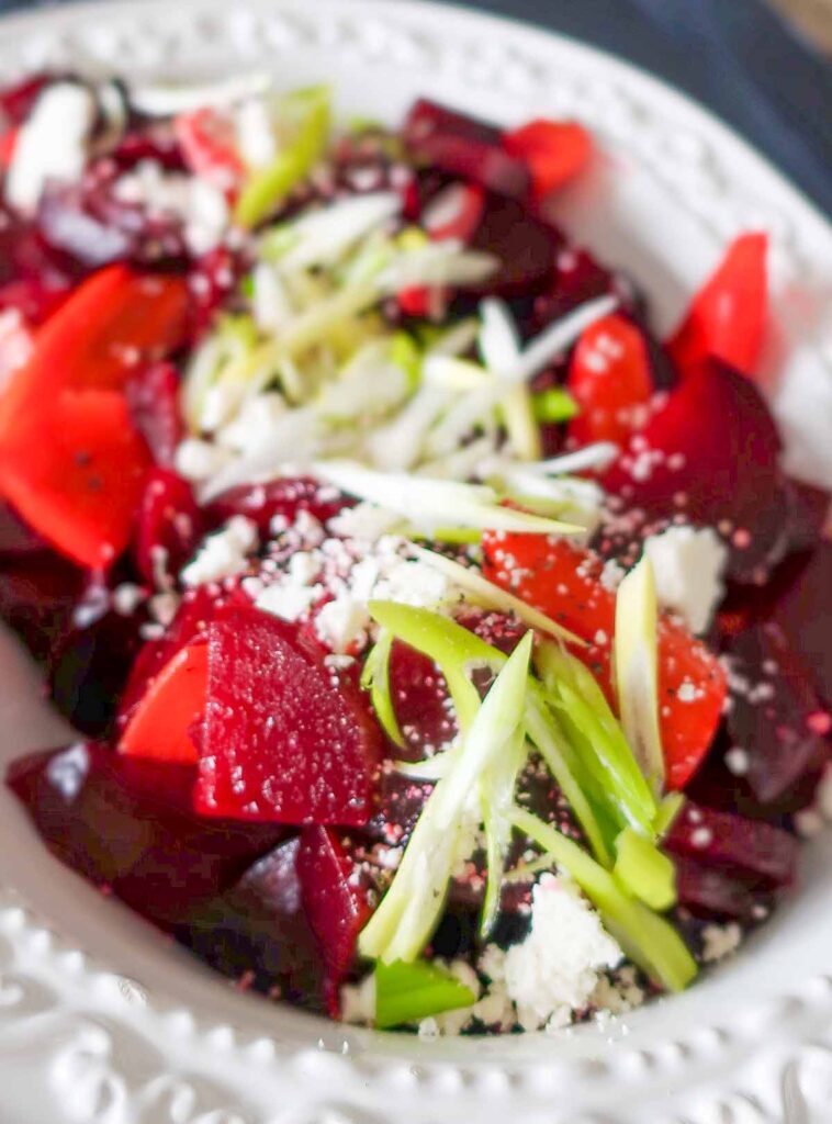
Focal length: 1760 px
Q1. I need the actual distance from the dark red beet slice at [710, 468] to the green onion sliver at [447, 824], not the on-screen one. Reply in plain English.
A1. I'd say 85 mm.

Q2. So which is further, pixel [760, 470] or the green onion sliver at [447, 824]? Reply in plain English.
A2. Pixel [760, 470], I'd say.

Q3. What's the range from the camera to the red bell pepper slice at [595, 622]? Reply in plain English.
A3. The red bell pepper slice at [595, 622] sits about 253 mm away.

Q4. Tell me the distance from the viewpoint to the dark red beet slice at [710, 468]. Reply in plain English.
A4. 287 mm from the camera.

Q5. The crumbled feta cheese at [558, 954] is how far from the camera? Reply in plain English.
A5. That's 232 mm.

